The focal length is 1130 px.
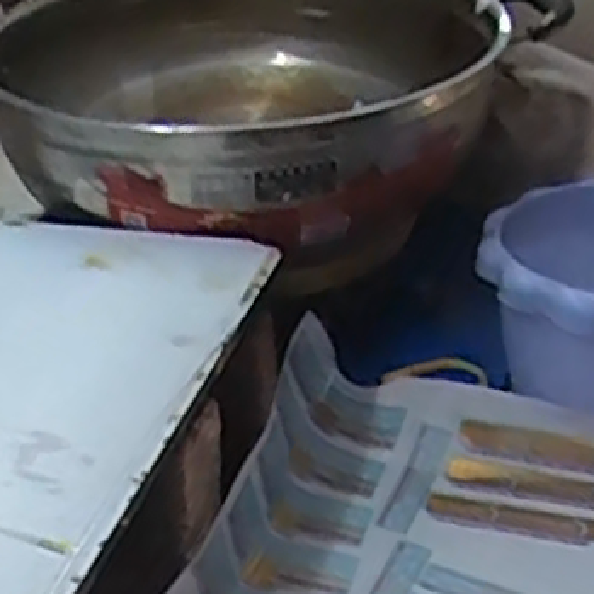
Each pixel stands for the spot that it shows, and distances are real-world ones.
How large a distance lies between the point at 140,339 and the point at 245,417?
0.070 m

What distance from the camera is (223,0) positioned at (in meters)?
0.878

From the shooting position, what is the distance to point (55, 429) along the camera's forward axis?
482mm

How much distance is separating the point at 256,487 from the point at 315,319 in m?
0.139

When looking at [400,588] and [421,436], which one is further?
[421,436]

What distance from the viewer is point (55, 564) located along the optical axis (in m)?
0.413

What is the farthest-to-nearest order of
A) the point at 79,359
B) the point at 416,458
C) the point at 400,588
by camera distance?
1. the point at 416,458
2. the point at 400,588
3. the point at 79,359

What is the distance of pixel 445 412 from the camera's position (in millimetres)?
676

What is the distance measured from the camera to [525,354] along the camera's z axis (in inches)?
25.84

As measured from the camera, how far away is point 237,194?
0.603 m

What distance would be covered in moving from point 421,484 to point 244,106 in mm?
297

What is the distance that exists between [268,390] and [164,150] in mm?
138

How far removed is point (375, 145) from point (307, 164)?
0.045 m

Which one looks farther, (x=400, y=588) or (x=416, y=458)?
(x=416, y=458)

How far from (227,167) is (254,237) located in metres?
0.041

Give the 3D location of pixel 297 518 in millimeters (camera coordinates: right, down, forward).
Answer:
(0, 121, 611)

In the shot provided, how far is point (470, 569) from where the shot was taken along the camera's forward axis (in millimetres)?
584

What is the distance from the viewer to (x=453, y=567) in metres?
0.585

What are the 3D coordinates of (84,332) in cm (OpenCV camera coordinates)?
(-10.3, 1.7, 54.1)

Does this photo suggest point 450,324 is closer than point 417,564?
No

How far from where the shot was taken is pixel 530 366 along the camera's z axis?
65.8cm

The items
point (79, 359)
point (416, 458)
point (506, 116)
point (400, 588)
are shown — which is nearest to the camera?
point (79, 359)

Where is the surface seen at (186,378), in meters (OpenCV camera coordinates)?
(-0.050, 0.037, 0.508)
